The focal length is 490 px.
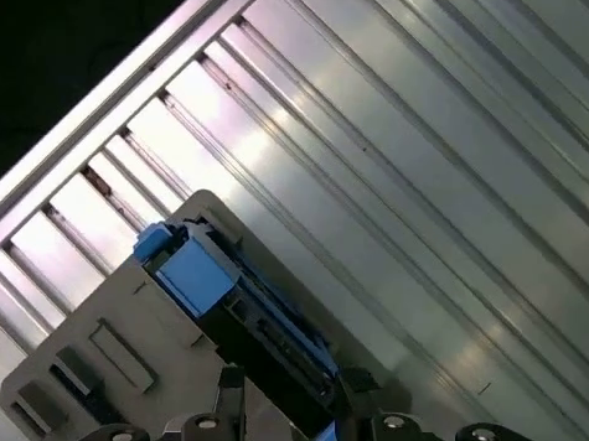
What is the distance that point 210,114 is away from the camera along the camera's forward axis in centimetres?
35.9

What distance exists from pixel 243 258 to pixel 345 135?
119 millimetres

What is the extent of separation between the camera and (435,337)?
0.367m

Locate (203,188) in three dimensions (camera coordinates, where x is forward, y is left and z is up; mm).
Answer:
(353, 66, 23)

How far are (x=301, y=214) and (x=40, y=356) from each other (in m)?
0.213

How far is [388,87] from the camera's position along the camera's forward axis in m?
0.368

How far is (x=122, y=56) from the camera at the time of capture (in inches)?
46.21

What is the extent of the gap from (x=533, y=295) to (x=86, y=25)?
1.184 metres

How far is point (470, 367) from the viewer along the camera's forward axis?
1.206ft

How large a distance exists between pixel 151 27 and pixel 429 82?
3.282 feet

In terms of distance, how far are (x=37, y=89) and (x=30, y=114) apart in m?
0.064

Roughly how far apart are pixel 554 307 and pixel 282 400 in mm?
258

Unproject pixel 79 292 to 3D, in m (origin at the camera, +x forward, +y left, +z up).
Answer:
(0.350, 0.156, -0.053)

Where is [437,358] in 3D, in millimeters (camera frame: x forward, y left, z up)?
(366, -103, -100)

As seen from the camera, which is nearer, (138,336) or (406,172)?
(138,336)

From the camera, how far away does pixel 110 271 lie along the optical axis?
0.354 m

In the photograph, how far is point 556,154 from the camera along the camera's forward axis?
1.227 feet

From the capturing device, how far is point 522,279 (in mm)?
371

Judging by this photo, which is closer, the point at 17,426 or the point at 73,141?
the point at 17,426

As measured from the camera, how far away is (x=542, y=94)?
1.227 feet
